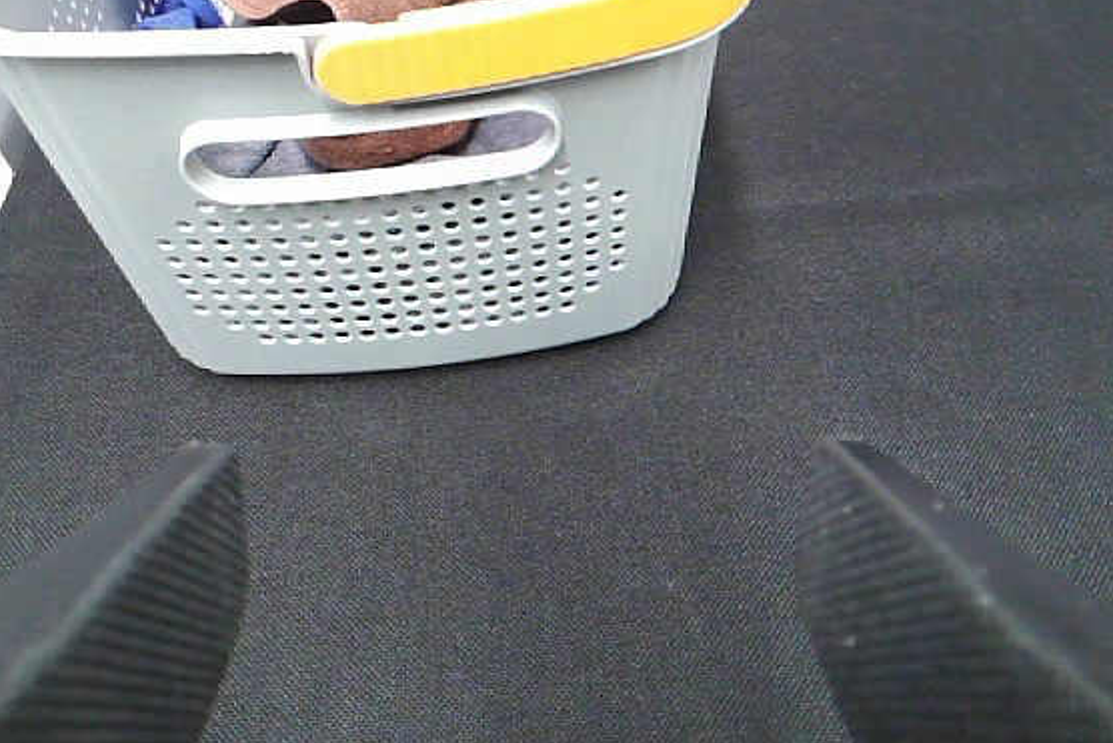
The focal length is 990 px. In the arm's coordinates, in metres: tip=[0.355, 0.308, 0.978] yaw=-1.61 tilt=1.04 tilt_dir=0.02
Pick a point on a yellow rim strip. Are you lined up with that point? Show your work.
Yellow rim strip: pixel (543, 25)
Spot straight below the gripper: below the picture
Offset right in the picture ≈ 0.003 m
Offset up in the picture ≈ 0.174 m
Picture right, in the arm's axes = (cos(yaw), sin(yaw)) = (cos(-1.61), sin(-1.61)) = (-0.039, -0.999)
Picture up, in the arm's axes = (-sin(yaw), cos(yaw)) = (0.999, -0.039)
Move = offset right × picture right + offset up × picture up = 0.003 × (-0.039, -0.999) + 0.174 × (0.999, -0.039) = (0.174, -0.010) m
New position = tip + move = (0.355, 0.308) + (0.174, -0.010) = (0.529, 0.298) m
Distance to move = √(0.174² + (-0.010)²) = 0.174 m
Lined up (within 0.02 m)? 0.174 ≥ 0.02, so no
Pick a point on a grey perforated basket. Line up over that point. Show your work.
Grey perforated basket: pixel (445, 247)
Spot straight below the gripper: below the picture
Offset right in the picture ≈ -0.037 m
Offset up in the picture ≈ 0.176 m
Picture right, in the arm's axes = (cos(yaw), sin(yaw)) = (cos(-1.61), sin(-1.61)) = (-0.039, -0.999)
Picture up, in the arm's axes = (-sin(yaw), cos(yaw)) = (0.999, -0.039)
Move = offset right × picture right + offset up × picture up = -0.037 × (-0.039, -0.999) + 0.176 × (0.999, -0.039) = (0.177, 0.030) m
New position = tip + move = (0.355, 0.308) + (0.177, 0.030) = (0.532, 0.338) m
Distance to move = √(0.177² + 0.030²) = 0.180 m
Lined up before the move (within 0.02 m)? 0.180 ≥ 0.02, so no
